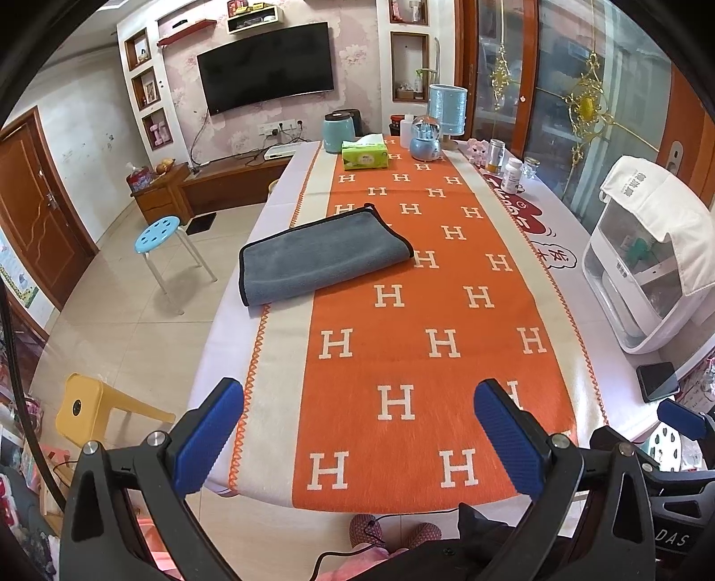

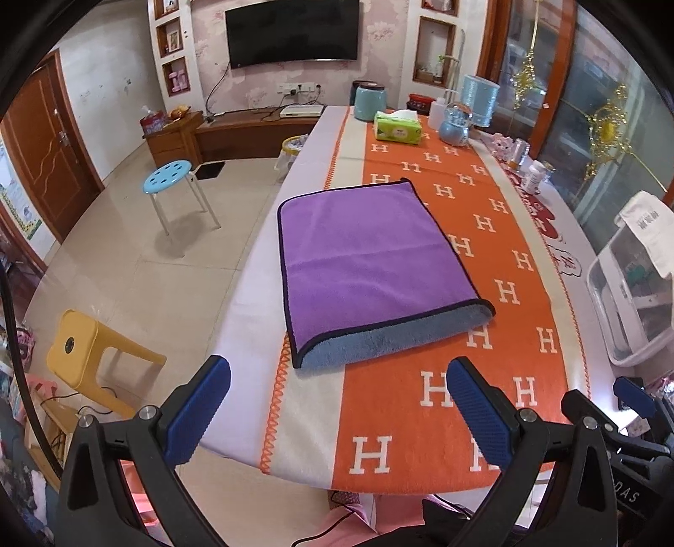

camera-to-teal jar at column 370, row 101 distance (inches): 28.1
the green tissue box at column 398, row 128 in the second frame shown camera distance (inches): 25.4
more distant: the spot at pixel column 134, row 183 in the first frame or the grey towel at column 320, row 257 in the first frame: spot at pixel column 134, row 183 in the first frame
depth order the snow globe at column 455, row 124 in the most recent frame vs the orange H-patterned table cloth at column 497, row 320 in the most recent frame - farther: snow globe
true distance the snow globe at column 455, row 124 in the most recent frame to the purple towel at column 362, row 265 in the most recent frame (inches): 25.9
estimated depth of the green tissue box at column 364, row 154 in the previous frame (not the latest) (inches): 28.6
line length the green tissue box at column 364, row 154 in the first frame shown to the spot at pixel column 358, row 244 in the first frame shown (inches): 15.6
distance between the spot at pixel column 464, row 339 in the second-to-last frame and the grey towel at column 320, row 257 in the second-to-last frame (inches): 11.1
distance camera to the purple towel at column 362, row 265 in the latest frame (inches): 15.7
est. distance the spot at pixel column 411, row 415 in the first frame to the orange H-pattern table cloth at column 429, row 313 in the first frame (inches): 6.4
